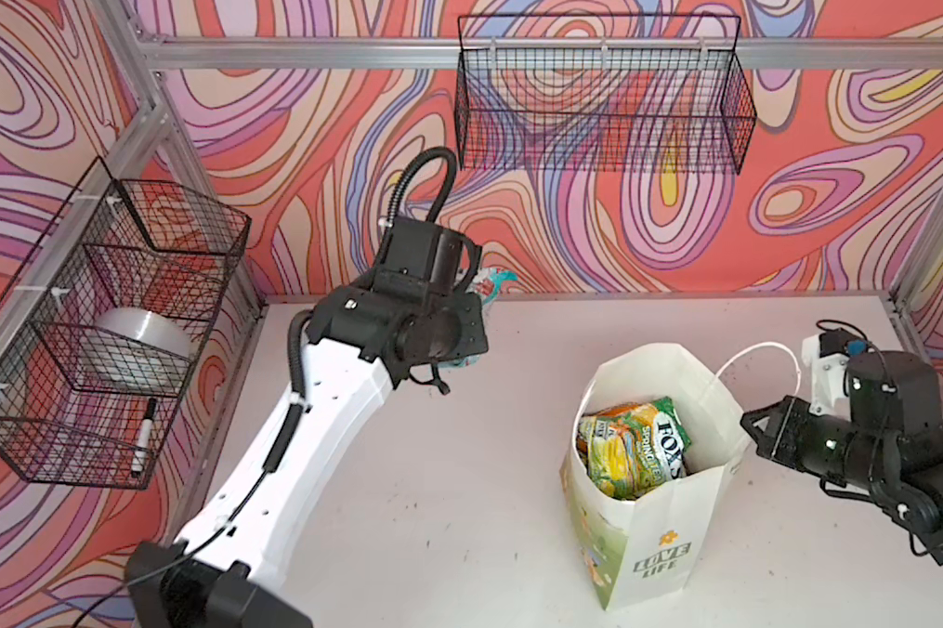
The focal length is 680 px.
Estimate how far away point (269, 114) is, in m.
1.003
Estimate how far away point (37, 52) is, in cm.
75.4
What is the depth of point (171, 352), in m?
0.725
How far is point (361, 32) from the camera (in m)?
0.923
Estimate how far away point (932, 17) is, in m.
0.917
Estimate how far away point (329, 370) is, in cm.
51.0
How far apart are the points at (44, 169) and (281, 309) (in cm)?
51.2
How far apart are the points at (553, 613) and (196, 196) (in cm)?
68.8
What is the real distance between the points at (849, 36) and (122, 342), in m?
0.981
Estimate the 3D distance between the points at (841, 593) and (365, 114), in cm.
94.9
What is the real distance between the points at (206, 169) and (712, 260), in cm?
85.2
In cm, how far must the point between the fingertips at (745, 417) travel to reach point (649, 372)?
12.7
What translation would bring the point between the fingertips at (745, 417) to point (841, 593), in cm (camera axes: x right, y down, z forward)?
16.7, 24.4, 14.0
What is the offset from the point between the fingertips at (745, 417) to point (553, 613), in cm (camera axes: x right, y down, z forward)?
-21.6, 26.0, 10.9
